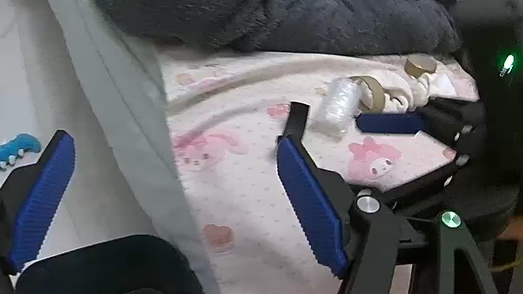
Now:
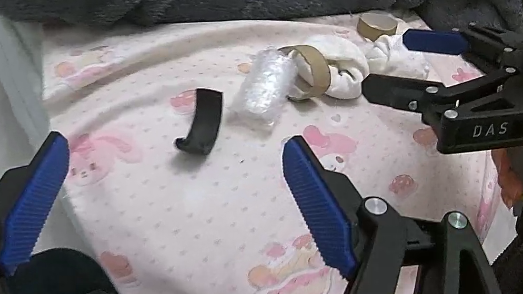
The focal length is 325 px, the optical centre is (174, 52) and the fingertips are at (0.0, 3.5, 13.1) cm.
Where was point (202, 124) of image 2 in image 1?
[291, 129]
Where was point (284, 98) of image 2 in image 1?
[352, 114]
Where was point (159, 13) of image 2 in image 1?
[257, 42]
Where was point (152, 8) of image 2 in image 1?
[253, 37]
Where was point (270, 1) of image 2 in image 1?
[340, 40]
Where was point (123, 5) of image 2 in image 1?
[233, 33]
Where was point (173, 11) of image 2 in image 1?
[268, 42]
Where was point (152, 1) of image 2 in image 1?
[254, 32]
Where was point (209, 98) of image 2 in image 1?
[299, 110]
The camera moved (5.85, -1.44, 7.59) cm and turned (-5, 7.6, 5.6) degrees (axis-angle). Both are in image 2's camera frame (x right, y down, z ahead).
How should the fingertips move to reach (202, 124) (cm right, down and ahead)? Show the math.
In image 1: (291, 129)
Lens distortion: too large to triangulate
Estimated depth ≈ 23.1 cm
Right of the camera = (x − centre x) × depth / focal length = (202 − 174) × 23.1 / 325 = 2.0 cm
Down from the camera = (y − centre y) × depth / focal length = (124 − 52) × 23.1 / 325 = 5.1 cm
Offset = (right, down, depth) − fingertips = (2.0, 5.1, 23.1) − (0.0, 3.5, 13.1) = (2.0, 1.6, 10.0) cm
Would closing now pinch that exact spot? no
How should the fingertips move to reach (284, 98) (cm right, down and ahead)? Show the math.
In image 1: (352, 114)
Lens distortion: too large to triangulate
Estimated depth ≈ 23.3 cm
Right of the camera ≈ 8.3 cm
Down from the camera ≈ 3.5 cm
Offset = (right, down, depth) − fingertips = (8.3, 3.5, 23.3) − (0.0, 3.5, 13.1) = (8.3, 0.0, 10.2) cm
Would closing now pinch that exact spot? no
